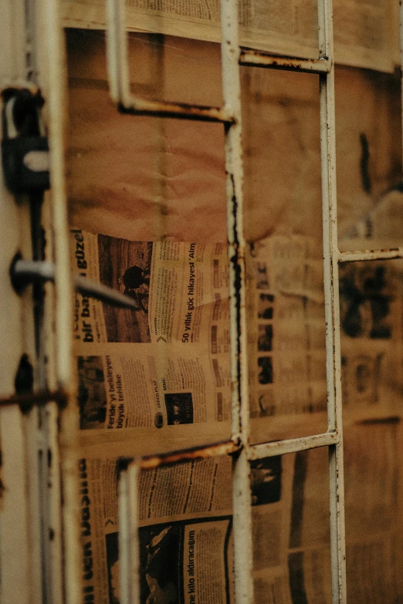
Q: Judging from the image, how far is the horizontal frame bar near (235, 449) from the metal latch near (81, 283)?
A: 25.0 cm
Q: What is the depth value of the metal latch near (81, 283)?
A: 70.9 cm
